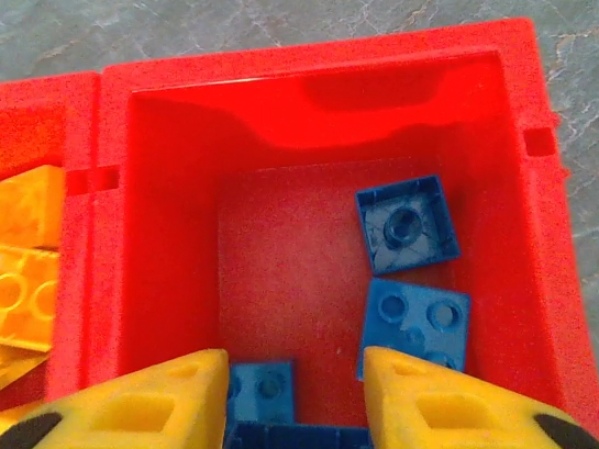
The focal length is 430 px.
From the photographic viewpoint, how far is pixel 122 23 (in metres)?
0.218

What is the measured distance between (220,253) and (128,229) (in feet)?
0.244

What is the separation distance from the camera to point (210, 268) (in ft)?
0.575

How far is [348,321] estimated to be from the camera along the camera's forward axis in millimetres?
175

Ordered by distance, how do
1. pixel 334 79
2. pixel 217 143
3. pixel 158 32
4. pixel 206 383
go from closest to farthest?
pixel 206 383 → pixel 334 79 → pixel 217 143 → pixel 158 32

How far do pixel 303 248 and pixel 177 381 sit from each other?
111 mm

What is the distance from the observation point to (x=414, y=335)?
0.132 meters

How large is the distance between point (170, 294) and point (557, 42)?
193 mm

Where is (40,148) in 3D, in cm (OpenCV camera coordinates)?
(-9.3, -2.7, 15.1)

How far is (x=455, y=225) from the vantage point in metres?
0.165

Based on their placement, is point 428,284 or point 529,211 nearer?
point 529,211

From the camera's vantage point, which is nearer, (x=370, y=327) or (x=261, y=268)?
(x=370, y=327)

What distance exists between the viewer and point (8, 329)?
0.143m

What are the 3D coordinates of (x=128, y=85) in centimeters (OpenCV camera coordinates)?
(-4.9, -4.0, 11.9)

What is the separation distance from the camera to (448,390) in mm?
72

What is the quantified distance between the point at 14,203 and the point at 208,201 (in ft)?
0.255

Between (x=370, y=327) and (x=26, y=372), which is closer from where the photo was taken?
(x=370, y=327)

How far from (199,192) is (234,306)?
5.0 cm

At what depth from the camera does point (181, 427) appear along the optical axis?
6.2cm

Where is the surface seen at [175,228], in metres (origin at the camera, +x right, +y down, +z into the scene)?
(-0.041, 0.001, 0.143)

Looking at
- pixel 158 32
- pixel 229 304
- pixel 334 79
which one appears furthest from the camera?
pixel 158 32

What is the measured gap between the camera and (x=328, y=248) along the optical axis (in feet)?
0.593
